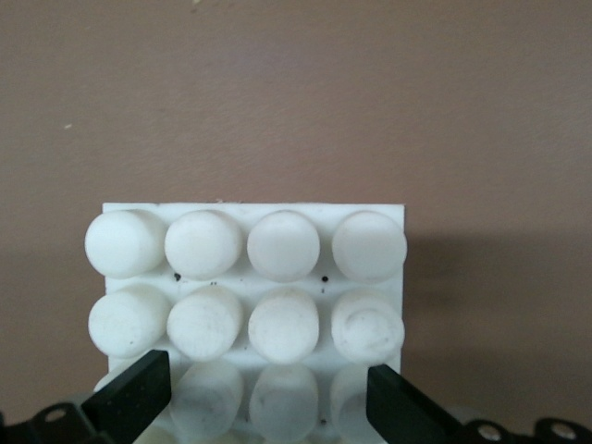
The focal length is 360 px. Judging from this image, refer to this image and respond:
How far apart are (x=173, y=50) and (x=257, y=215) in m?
0.09

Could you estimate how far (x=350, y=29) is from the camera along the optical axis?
15.1cm

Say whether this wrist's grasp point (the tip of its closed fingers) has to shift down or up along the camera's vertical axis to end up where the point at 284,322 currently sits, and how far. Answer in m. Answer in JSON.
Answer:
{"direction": "up", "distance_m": 0.025}

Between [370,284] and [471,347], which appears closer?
[370,284]

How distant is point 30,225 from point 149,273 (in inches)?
2.89

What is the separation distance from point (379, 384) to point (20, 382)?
0.558 feet

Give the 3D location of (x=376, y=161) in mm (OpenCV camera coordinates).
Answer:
(33, -27, 153)

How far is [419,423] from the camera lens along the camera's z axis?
0.10 metres

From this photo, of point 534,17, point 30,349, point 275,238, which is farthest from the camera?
point 30,349

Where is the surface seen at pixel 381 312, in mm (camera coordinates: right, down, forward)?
(29, 31, 125)

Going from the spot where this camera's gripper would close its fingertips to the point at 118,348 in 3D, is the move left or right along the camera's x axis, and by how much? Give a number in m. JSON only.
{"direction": "left", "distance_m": 0.055}

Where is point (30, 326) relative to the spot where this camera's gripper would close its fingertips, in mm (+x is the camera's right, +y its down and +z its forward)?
(-117, -11, 6)

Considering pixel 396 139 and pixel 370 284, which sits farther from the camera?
pixel 396 139

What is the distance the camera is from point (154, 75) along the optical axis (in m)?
0.16

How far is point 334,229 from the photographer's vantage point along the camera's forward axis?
135 millimetres

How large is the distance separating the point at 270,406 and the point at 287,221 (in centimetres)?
6.8

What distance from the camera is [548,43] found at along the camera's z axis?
0.15m

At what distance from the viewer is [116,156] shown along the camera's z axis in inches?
6.37

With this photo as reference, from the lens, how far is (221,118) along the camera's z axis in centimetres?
15.7

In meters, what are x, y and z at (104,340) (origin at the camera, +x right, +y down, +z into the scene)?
(-0.070, 0.043, 0.129)

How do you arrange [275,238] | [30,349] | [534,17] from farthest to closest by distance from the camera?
[30,349]
[534,17]
[275,238]

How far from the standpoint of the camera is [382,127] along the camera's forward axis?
0.500 ft

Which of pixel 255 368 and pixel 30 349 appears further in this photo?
pixel 30 349

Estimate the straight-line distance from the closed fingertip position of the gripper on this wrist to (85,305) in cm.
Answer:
9.2

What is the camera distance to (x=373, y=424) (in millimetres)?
123

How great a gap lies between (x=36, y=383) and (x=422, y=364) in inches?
7.14

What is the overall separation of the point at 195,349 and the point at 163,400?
31 mm
